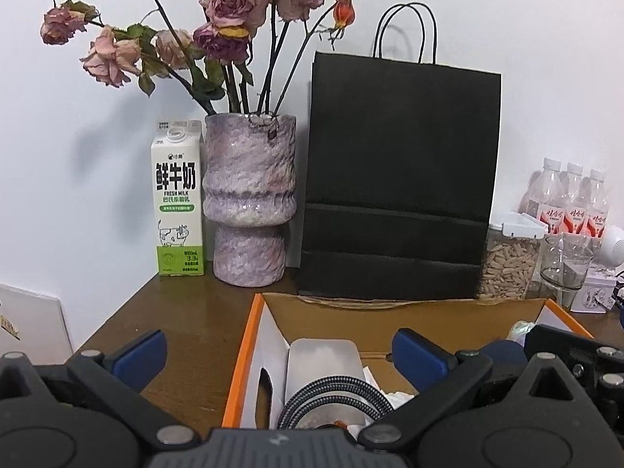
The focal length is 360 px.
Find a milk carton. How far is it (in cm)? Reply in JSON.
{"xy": [176, 163], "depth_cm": 48.5}
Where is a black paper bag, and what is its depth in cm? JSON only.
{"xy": [403, 152], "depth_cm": 42.3}
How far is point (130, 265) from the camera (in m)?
0.67
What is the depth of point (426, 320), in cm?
33.5
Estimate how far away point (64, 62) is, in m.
0.55
